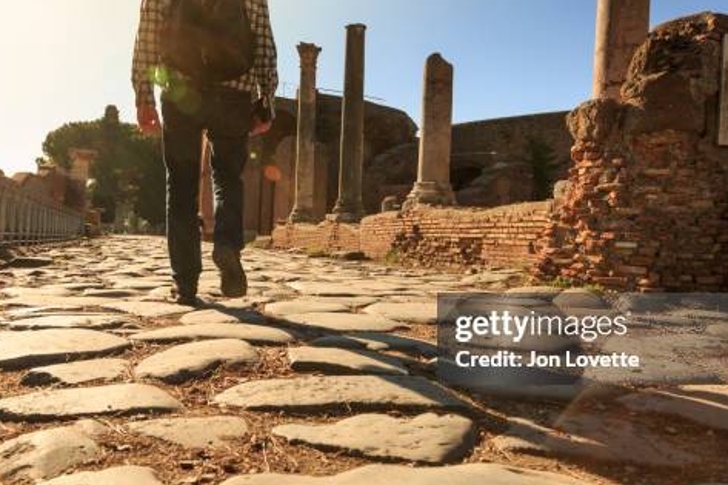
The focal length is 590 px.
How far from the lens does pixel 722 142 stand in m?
4.77

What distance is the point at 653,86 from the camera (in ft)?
15.7

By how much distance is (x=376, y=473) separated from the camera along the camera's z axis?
1.20 meters

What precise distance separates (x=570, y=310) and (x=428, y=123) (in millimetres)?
8505

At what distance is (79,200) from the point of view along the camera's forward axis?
21.1 meters

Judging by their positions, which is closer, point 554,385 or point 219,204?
point 554,385

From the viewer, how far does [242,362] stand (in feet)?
6.74

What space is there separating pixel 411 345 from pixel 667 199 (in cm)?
321

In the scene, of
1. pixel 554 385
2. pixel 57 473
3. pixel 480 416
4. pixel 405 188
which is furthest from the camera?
pixel 405 188

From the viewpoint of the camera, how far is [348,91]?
14.5 metres

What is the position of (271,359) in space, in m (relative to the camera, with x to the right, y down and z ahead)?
(-0.34, 0.42, 2.15)

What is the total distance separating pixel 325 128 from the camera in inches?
1087

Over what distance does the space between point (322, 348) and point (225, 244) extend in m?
1.15

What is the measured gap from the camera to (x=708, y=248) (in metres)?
4.77

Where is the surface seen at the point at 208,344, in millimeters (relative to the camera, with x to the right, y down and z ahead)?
(-593, 387, 2258)

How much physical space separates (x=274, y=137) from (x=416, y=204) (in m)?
18.6

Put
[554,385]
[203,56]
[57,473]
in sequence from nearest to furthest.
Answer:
[57,473] → [554,385] → [203,56]

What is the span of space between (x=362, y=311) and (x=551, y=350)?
4.14 ft

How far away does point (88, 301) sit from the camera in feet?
11.4

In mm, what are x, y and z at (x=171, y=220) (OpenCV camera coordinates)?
(-1073, -120, 3287)

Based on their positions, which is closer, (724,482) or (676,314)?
(724,482)

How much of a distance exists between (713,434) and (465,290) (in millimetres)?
3523

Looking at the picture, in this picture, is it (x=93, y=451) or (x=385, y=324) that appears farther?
(x=385, y=324)
